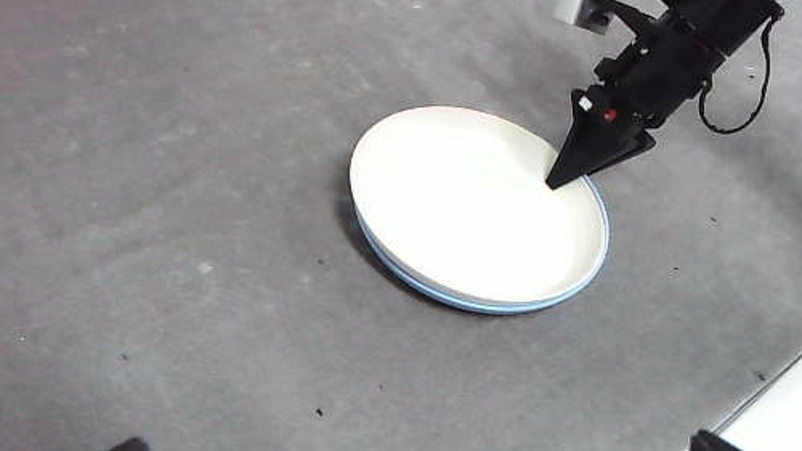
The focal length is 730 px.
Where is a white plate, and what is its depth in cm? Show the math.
Location: (454, 203)
Edge pixels: (354, 151), (595, 271)
Apparent span = √((595 - 354)² + (271 - 151)²) = 269 px
Physical span ≈ 19.9 cm
Distance from the camera = focal length × physical span / apparent span = 730 × 19.9 / 269 = 54.0 cm
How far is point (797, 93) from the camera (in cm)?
79.6
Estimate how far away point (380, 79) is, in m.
0.677
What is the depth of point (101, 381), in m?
0.434
